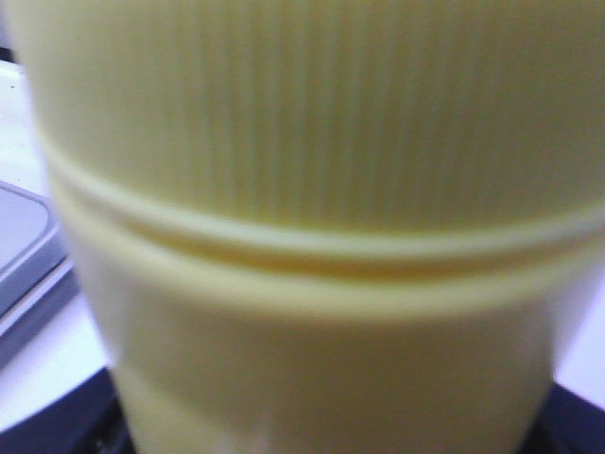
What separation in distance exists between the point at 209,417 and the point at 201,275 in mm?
26

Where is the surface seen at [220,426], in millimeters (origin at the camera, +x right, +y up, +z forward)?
(-11, -30, 67)

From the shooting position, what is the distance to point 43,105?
63 mm

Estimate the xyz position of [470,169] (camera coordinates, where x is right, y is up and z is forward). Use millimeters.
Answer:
(19, 5, 52)

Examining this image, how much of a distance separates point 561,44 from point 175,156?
1.67 inches

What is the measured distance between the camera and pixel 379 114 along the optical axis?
48mm

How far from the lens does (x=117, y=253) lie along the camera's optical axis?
0.204ft

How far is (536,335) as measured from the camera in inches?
2.19

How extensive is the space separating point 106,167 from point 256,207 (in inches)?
0.88

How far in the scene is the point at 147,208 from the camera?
0.06 m

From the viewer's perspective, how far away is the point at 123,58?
0.05 meters

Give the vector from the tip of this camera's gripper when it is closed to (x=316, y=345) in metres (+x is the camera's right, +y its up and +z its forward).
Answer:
(-0.001, 0.019, -0.070)

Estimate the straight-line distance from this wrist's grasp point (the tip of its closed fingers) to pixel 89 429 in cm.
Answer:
6.5

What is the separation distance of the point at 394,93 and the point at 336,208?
1.4 cm

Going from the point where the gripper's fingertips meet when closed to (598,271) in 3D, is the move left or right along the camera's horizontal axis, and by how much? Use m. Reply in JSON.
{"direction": "right", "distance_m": 0.039}

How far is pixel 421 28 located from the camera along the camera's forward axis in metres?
0.04

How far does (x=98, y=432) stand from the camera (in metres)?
0.06

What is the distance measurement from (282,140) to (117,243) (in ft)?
0.09

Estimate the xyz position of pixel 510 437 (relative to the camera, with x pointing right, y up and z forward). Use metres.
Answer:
(0.028, -0.029, 0.061)

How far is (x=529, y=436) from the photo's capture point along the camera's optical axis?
0.198 ft

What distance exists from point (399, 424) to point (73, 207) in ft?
0.18
